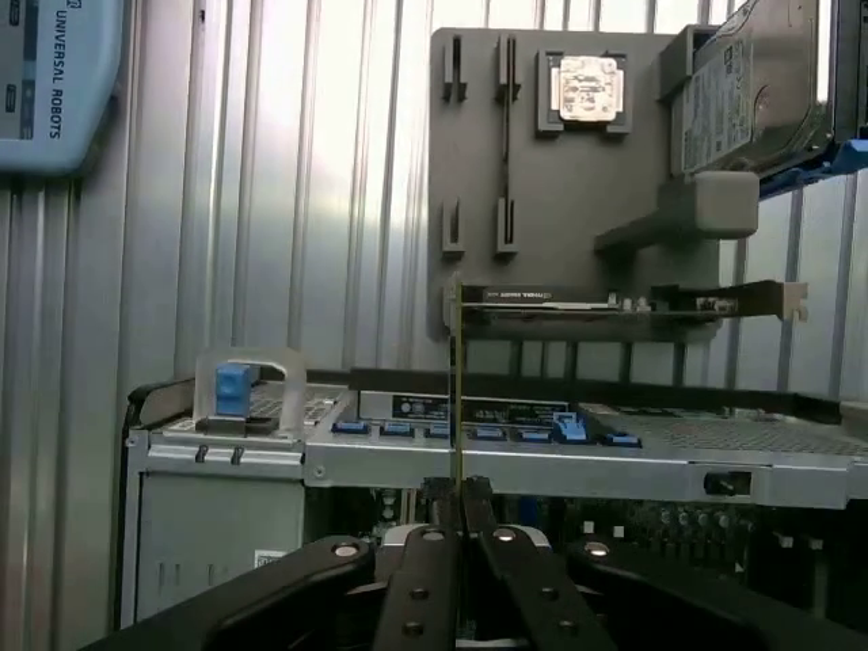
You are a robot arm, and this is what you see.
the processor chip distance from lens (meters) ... 0.357
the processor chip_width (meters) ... 0.043
